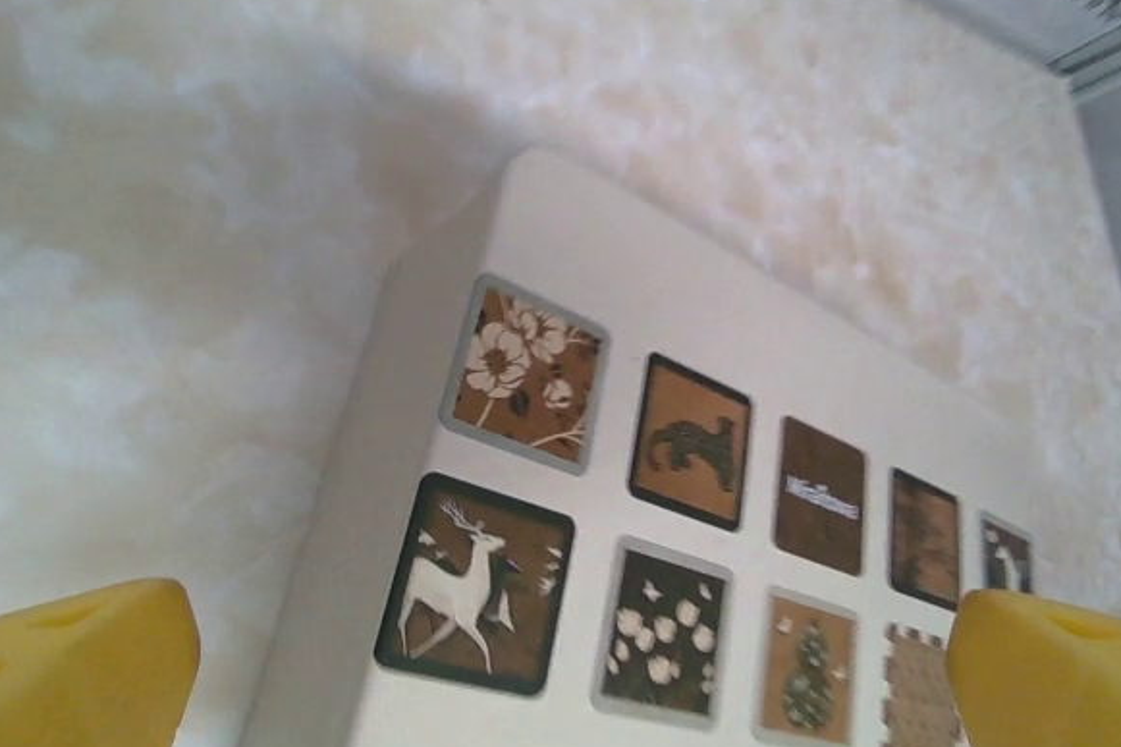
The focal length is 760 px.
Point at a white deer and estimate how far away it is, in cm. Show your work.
Pixel: (456, 597)
Edges: (409, 580), (490, 589)
Size in the image = √((490 - 409)² + (589 - 580)²) = 81 px
True size ≈ 1.7 cm
Distance from the camera = focal length × true size / size in the image = 760 × 1.7 / 81 = 16.0 cm
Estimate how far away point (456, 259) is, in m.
0.193
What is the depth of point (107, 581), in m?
0.193
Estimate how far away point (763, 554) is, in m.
0.204
